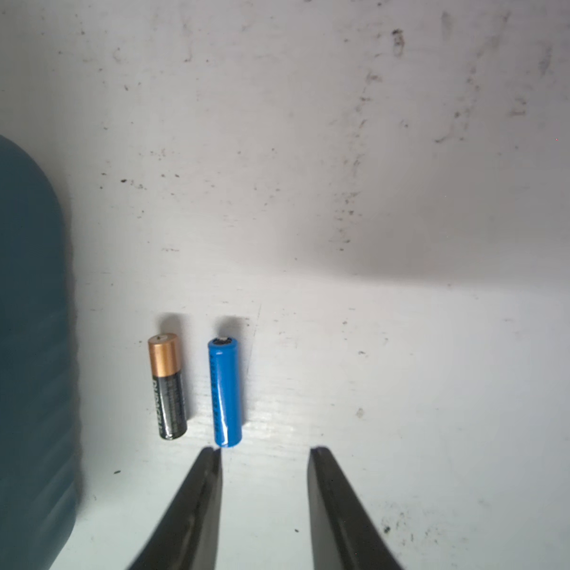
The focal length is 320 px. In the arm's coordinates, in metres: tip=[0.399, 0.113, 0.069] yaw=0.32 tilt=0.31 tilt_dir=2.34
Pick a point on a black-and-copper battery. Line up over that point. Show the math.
Black-and-copper battery: at (168, 387)
Where the gripper would land: (275, 371)
Error right in the picture ≈ -0.049 m
Error up in the picture ≈ -0.006 m
Picture right, in the arm's axes = (cos(yaw), sin(yaw)) = (cos(0.32), sin(0.32)) = (0.949, 0.315)
Picture up, in the arm's axes = (-sin(yaw), cos(yaw)) = (-0.315, 0.949)
Move = error right × picture right + error up × picture up = -0.049 × (0.949, 0.315) + (-0.006) × (-0.315, 0.949) = (-0.045, -0.021) m
Target = tip + move = (0.399, 0.113) + (-0.045, -0.021) = (0.354, 0.092) m
Length of the move = √((-0.045)² + (-0.021)²) = 0.050 m
Lined up to begin with (within 0.02 m)? 0.050 ≥ 0.02, so no
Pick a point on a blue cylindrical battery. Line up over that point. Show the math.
Blue cylindrical battery: at (226, 392)
Where the gripper would land: (275, 371)
Error right in the picture ≈ -0.021 m
Error up in the picture ≈ -0.006 m
Picture right, in the arm's axes = (cos(yaw), sin(yaw)) = (cos(0.32), sin(0.32)) = (0.949, 0.315)
Picture up, in the arm's axes = (-sin(yaw), cos(yaw)) = (-0.315, 0.949)
Move = error right × picture right + error up × picture up = -0.021 × (0.949, 0.315) + (-0.006) × (-0.315, 0.949) = (-0.018, -0.012) m
Target = tip + move = (0.399, 0.113) + (-0.018, -0.012) = (0.381, 0.101) m
Length of the move = √((-0.018)² + (-0.012)²) = 0.022 m
Lined up to begin with (within 0.02 m)? 0.022 ≥ 0.02, so no
